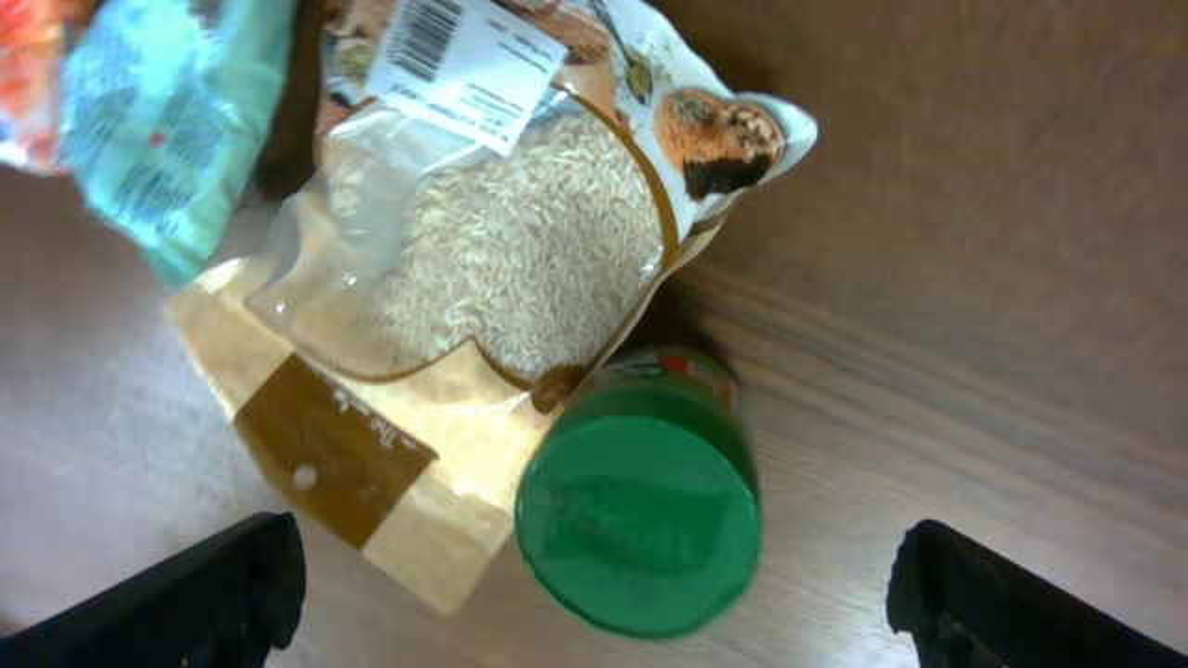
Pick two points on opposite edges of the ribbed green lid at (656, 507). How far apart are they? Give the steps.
Physical size ≈ 6.3 cm
Endpoints: (517, 520), (756, 498)
Size in pixels = √((756 - 517)² + (520 - 498)²) = 240 px
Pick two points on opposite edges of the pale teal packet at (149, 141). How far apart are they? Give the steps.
Physical size ≈ 7.2 cm
Endpoints: (64, 141), (262, 141)
Size in pixels = 262 - 64 = 198 px
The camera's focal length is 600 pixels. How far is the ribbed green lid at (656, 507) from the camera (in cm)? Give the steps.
Distance = focal length × physical size / size in pixels = 600 × 6.3 / 240 = 15.8 cm
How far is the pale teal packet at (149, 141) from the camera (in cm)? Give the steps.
Distance = focal length × physical size / size in pixels = 600 × 7.2 / 198 = 21.8 cm
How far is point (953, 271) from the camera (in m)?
0.203
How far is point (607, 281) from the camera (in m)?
0.201
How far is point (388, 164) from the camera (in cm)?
19.7
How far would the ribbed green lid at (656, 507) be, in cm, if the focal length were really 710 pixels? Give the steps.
Distance = focal length × physical size / size in pixels = 710 × 6.3 / 240 = 18.6 cm
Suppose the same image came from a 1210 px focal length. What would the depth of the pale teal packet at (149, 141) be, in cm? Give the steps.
Distance = focal length × physical size / size in pixels = 1210 × 7.2 / 198 = 44.0 cm
